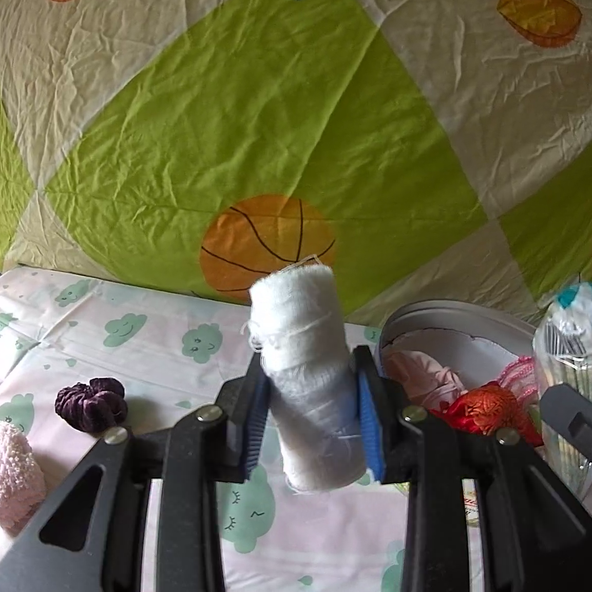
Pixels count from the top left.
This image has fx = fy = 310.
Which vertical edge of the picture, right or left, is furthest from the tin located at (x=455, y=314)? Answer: Left
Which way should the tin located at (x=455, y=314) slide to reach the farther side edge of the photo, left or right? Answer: Left
